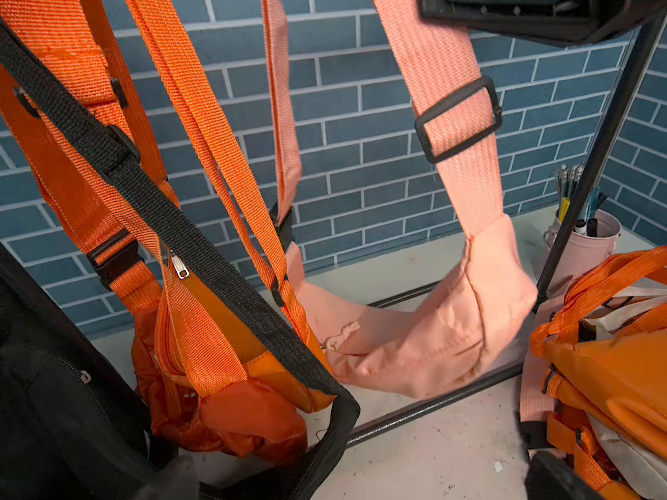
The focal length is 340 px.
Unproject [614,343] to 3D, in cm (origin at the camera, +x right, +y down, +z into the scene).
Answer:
(29.1, 9.1, 31.8)

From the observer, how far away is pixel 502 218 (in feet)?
0.69

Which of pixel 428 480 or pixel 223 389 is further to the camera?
pixel 428 480

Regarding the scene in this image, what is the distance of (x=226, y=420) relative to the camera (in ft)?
0.89

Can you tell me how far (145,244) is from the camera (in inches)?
9.06

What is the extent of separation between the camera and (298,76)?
49.1 centimetres

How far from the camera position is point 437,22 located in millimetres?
164

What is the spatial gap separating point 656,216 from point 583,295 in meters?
0.38

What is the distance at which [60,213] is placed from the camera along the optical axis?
0.29 metres

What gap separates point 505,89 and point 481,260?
52.5cm

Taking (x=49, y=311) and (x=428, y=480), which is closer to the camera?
(x=49, y=311)

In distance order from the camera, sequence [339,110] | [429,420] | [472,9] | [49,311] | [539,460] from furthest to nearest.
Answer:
1. [339,110]
2. [429,420]
3. [49,311]
4. [472,9]
5. [539,460]

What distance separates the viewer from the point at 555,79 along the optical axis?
0.62 meters

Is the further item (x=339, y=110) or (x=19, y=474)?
(x=339, y=110)

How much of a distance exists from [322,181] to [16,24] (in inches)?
16.74

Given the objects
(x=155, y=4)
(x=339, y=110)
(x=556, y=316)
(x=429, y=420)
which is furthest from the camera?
(x=339, y=110)

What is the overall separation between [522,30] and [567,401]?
358 millimetres

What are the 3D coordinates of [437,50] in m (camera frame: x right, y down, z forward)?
(0.053, -0.094, 0.169)

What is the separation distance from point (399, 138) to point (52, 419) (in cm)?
54.6

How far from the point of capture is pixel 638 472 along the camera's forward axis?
10.48 inches

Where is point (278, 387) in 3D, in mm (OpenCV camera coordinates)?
(-46, 113, 292)

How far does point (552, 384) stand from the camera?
350 mm

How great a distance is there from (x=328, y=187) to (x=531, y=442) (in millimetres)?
454
